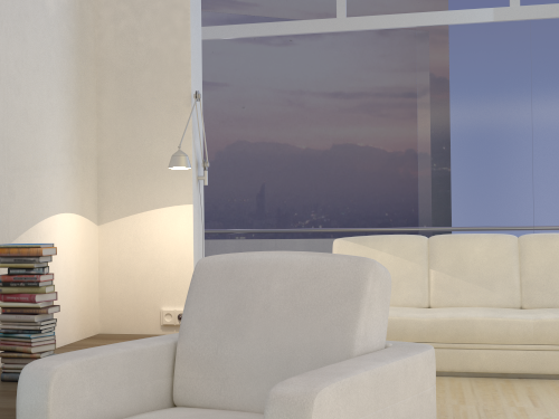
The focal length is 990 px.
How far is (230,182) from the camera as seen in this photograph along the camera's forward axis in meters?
14.4

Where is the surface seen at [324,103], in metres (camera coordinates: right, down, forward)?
(0.68, -1.62, 15.29)

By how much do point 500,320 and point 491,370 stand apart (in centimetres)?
31

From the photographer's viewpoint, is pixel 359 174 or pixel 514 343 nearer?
pixel 514 343

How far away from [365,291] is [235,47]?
11.9 meters

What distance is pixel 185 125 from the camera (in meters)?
6.99

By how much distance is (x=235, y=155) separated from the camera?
14457 mm

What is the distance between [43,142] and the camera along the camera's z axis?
6.06 metres

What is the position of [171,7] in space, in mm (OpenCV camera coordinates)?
(-766, -1439, 7020)

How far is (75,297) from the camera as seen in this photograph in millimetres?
6594

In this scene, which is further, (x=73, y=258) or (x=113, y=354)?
(x=73, y=258)

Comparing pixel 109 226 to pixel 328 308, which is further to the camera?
pixel 109 226

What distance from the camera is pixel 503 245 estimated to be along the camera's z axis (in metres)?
6.77

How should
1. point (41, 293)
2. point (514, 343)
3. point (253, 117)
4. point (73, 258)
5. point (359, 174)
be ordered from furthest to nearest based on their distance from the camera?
1. point (359, 174)
2. point (253, 117)
3. point (73, 258)
4. point (514, 343)
5. point (41, 293)

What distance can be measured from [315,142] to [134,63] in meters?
8.29

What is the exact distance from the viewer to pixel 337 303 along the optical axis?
2.91m

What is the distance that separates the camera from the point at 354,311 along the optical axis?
113 inches

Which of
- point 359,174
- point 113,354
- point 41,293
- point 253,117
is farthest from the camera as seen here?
point 359,174

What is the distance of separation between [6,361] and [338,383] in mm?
2970

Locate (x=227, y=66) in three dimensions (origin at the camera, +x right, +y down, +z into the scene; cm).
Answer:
(-76, -208, 1442)

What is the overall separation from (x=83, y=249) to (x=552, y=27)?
487 centimetres

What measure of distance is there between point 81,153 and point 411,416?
14.5ft

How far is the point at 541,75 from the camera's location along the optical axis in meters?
9.19
